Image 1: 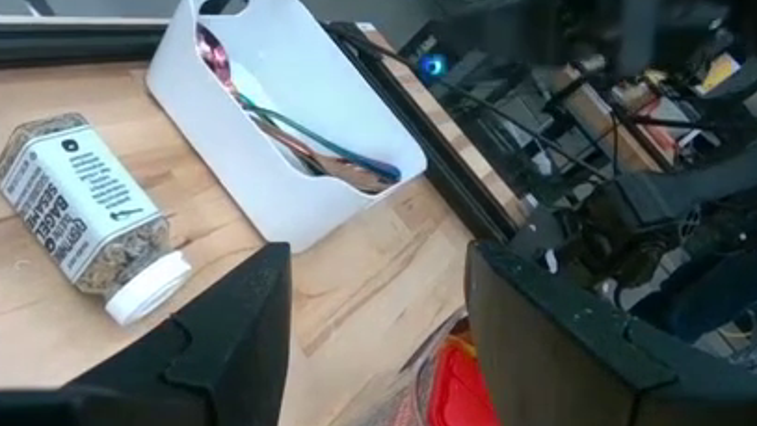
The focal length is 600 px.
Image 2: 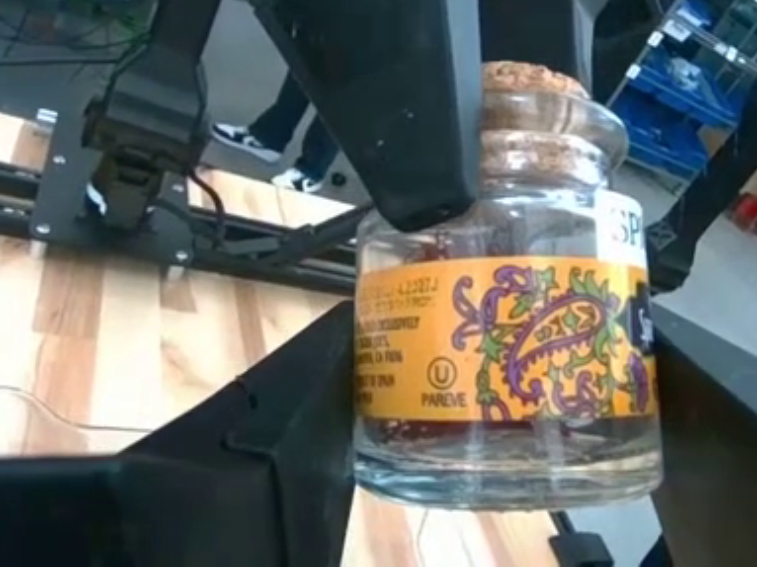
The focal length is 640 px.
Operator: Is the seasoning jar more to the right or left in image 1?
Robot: Left.
